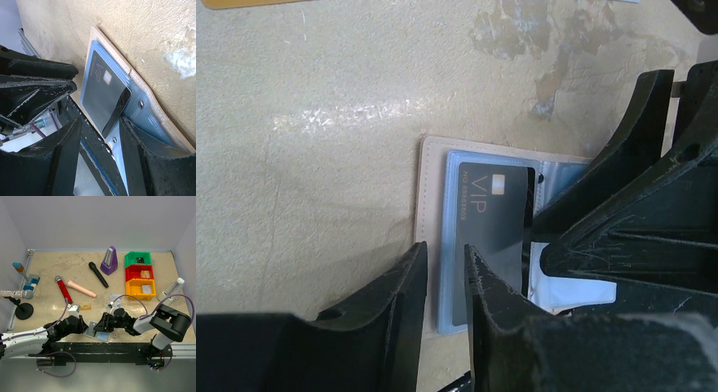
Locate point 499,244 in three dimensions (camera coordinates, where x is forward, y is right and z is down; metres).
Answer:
(0.181, 0.021, 0.026)

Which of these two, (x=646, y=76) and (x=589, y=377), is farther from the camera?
(x=646, y=76)

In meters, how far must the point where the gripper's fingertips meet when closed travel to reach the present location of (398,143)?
0.056

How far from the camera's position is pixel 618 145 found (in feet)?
0.596

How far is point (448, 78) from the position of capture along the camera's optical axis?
0.535 ft

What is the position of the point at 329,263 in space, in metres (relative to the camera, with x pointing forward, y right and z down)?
(0.142, -0.060, 0.029)

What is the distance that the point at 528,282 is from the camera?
0.195 m

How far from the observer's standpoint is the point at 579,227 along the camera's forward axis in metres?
0.148

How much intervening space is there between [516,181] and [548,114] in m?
0.051

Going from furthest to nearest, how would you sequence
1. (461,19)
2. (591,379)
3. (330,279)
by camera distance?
(461,19), (330,279), (591,379)

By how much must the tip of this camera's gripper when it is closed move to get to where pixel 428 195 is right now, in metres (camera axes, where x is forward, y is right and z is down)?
(0.013, -0.009, -0.026)

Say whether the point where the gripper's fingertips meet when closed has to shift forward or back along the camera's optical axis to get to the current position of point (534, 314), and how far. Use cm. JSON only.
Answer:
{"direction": "back", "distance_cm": 7.5}

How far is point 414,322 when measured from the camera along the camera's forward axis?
115mm

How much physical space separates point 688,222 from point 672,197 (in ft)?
0.048

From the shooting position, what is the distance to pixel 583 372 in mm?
29

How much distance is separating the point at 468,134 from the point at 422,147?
0.029 metres

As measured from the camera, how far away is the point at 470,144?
168 millimetres

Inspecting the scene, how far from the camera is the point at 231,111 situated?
0.119m

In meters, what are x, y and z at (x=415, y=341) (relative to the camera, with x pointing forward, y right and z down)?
(0.118, -0.018, 0.053)

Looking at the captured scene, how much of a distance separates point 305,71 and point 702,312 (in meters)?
0.397

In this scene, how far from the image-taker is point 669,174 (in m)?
0.132

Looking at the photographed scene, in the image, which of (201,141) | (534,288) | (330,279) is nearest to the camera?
(201,141)

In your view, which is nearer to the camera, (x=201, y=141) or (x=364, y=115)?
(x=201, y=141)

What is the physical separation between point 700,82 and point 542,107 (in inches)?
3.15

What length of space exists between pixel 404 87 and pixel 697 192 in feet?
0.461

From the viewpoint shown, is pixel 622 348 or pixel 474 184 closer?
pixel 622 348

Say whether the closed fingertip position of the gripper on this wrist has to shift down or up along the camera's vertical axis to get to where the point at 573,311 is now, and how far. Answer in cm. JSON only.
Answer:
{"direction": "down", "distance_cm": 5.5}
